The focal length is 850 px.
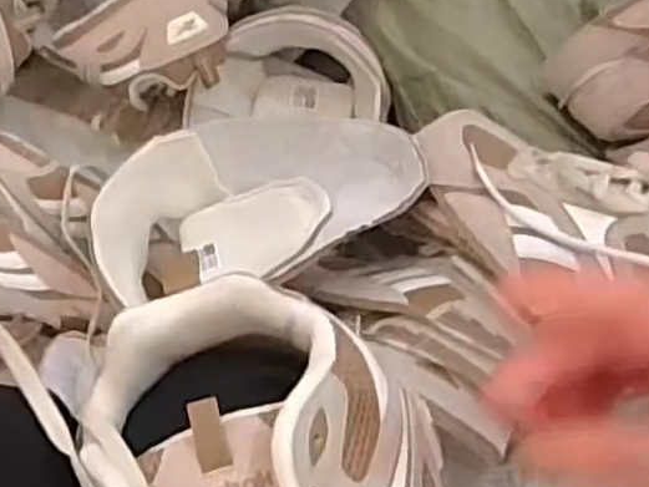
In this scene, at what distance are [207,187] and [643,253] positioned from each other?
0.324 meters

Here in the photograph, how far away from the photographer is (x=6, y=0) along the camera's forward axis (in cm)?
70.5

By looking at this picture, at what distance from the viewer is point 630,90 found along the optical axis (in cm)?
60.7

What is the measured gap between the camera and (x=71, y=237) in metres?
0.649

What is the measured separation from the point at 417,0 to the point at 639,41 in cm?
21.4

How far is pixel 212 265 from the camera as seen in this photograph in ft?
2.163

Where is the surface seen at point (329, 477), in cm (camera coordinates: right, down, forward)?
(0.0, 7.9, 29.4)

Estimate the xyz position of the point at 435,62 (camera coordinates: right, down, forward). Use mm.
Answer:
(89, -151, 708)

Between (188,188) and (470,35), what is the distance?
264 millimetres

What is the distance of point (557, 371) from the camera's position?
254mm

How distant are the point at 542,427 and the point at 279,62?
0.597 m

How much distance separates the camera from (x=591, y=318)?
0.248 meters

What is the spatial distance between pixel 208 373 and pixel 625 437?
169 millimetres

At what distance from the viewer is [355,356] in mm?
326

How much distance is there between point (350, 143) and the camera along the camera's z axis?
62.0 cm

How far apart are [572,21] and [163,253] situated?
1.252 feet

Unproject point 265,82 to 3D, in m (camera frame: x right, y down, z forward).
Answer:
(-0.057, -0.150, 0.779)

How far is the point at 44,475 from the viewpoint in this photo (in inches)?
12.24
